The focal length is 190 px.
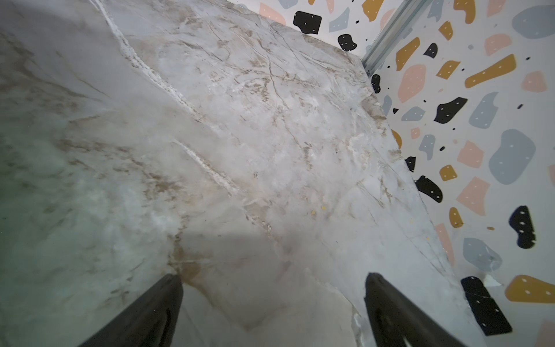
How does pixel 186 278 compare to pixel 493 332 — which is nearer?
pixel 186 278

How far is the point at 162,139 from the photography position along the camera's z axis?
16.5cm

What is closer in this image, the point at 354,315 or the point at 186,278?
the point at 186,278

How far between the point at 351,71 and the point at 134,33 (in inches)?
13.13

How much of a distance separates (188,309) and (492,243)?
348 mm

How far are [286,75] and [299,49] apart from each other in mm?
84

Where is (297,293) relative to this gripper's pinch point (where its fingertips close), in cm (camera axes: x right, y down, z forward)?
(1.8, 3.4, 5.0)

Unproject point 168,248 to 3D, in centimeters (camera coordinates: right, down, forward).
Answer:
(-7.0, 4.8, 13.0)

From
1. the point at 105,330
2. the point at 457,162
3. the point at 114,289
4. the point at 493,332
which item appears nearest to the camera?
the point at 105,330

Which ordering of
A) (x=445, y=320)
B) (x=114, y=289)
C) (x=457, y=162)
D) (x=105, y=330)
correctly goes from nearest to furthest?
(x=105, y=330) < (x=114, y=289) < (x=445, y=320) < (x=457, y=162)

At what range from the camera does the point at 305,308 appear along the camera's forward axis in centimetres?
14.3

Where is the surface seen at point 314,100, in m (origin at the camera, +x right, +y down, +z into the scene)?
(0.057, -0.094, 0.272)

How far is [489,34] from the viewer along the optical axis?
0.269 meters

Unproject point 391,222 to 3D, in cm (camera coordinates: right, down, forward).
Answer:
(13.0, 5.1, 21.5)

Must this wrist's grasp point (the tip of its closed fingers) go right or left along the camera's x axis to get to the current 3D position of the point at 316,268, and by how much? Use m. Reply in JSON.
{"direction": "right", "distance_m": 0.034}

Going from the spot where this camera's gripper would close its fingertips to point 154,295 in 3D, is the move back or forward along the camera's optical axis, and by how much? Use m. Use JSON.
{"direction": "back", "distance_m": 0.018}

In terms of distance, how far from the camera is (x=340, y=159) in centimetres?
23.3

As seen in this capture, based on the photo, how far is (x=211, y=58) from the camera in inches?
9.30

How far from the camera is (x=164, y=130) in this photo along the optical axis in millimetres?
169

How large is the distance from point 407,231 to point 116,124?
0.982ft

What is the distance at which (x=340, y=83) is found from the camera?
0.323 metres

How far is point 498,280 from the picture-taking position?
9.17 inches

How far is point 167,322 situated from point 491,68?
43.3 centimetres

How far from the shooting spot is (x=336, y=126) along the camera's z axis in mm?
262

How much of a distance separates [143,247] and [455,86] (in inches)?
17.24

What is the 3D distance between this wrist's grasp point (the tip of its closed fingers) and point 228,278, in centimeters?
5.3

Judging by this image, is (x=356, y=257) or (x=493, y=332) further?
(x=493, y=332)
